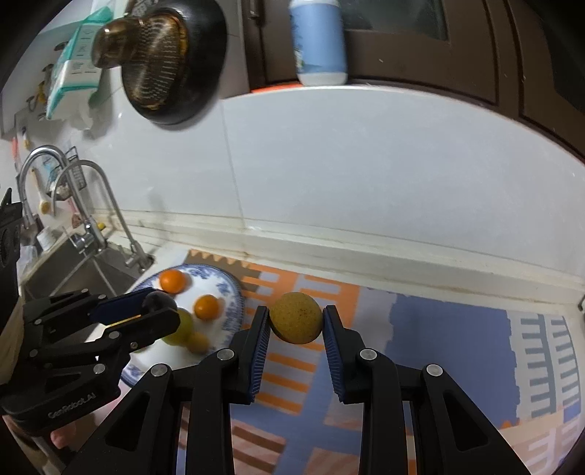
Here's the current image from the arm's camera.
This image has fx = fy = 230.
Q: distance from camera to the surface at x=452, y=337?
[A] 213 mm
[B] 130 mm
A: [A] 213 mm
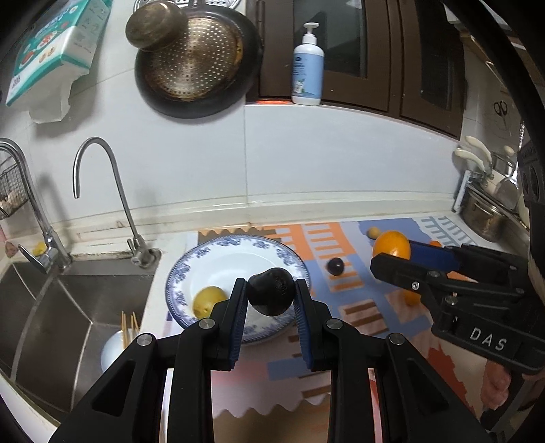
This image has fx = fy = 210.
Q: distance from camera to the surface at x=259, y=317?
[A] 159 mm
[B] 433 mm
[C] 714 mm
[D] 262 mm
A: [D] 262 mm
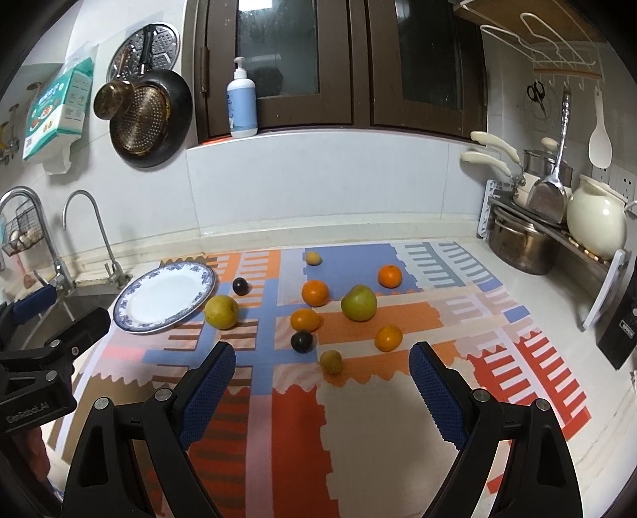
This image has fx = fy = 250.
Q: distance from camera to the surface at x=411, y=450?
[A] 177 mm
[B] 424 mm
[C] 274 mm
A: [A] 177 mm
